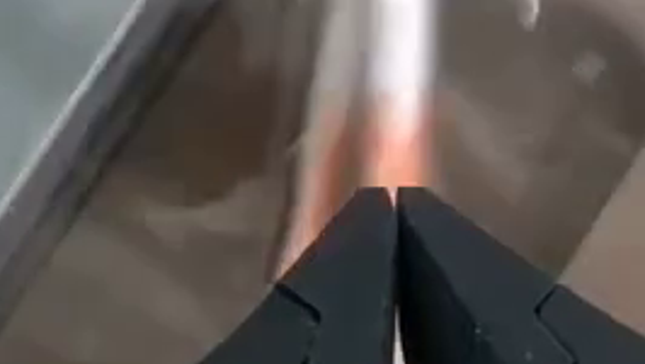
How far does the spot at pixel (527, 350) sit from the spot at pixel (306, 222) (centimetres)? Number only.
13.7
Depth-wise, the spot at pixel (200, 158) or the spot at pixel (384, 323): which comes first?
spot at pixel (384, 323)
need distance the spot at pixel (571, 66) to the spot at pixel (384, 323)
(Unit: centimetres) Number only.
16.0
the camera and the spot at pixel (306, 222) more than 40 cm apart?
no
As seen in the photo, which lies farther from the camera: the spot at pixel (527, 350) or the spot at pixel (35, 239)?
spot at pixel (35, 239)
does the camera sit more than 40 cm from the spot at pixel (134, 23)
no
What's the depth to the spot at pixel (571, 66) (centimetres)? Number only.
21.1
